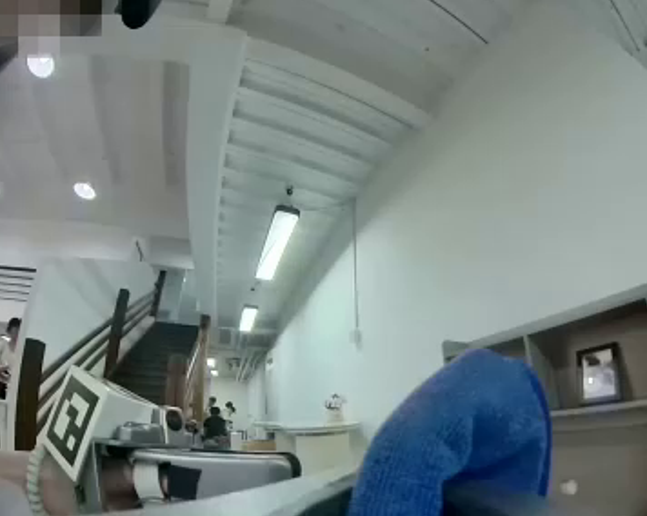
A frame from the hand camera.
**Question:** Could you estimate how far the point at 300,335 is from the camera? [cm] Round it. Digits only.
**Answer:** 322

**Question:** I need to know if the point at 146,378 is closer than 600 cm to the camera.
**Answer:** Yes

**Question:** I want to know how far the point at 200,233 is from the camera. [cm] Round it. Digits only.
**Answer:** 265

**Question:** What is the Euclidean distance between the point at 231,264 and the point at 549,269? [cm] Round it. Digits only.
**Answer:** 337

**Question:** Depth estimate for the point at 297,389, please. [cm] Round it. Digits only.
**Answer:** 296

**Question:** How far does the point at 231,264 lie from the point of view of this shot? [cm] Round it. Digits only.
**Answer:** 351

